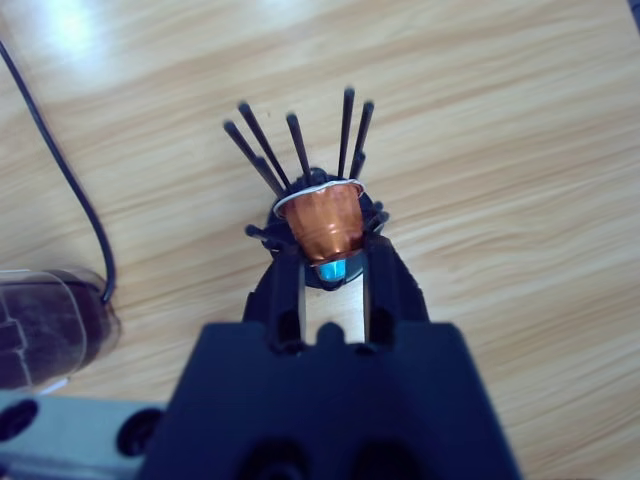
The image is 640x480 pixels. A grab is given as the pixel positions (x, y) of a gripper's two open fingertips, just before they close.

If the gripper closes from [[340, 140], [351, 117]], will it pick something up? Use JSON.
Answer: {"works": false, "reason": "too_narrow"}

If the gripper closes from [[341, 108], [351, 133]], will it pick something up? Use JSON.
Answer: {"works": false, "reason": "too_narrow"}

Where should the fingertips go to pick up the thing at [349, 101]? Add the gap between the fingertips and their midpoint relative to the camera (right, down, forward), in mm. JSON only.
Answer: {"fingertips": [[328, 122], [362, 127]], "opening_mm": 29, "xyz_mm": [14, -107, 247]}

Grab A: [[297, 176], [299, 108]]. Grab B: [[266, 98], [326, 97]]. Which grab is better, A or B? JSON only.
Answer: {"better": "A", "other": "misses"}

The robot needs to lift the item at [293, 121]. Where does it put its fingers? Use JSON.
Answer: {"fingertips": [[281, 147], [314, 137]]}

